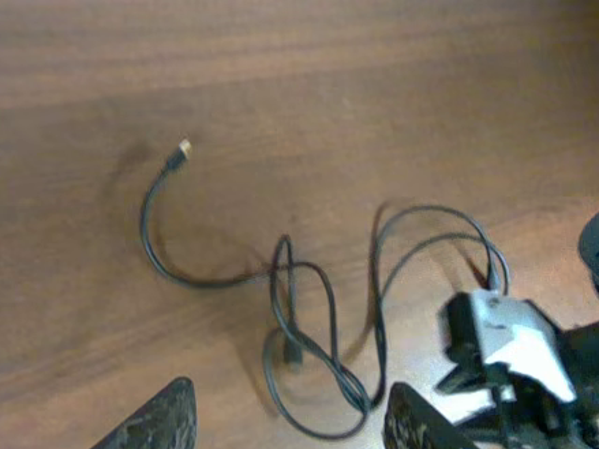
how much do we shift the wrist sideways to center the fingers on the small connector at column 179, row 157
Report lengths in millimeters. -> left 128 millimeters
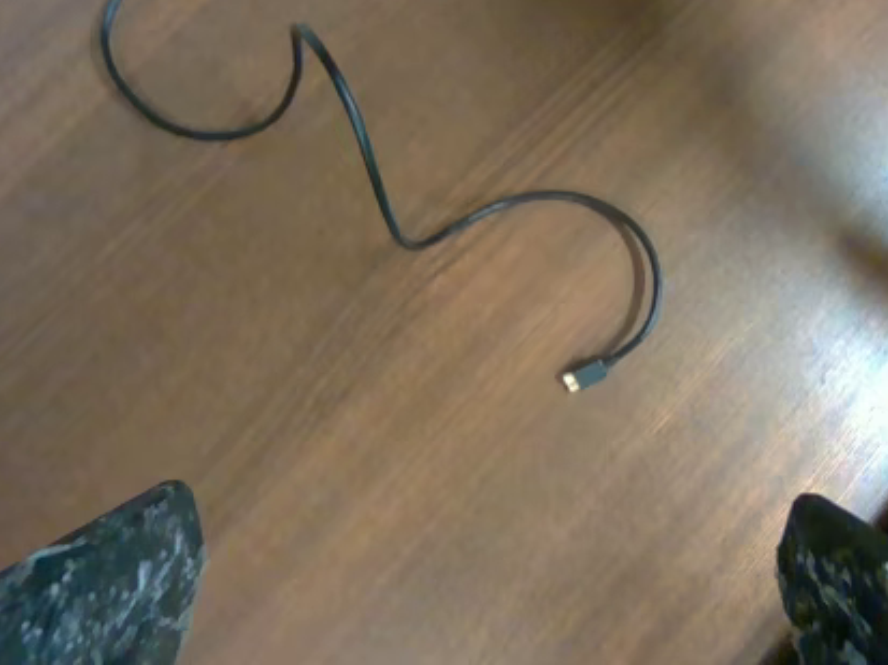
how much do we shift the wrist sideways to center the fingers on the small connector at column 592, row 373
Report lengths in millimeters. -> right 58 millimeters
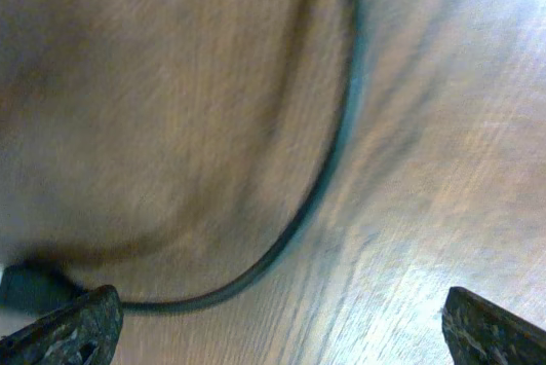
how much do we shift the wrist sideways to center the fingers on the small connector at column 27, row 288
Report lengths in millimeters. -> left 120 millimeters
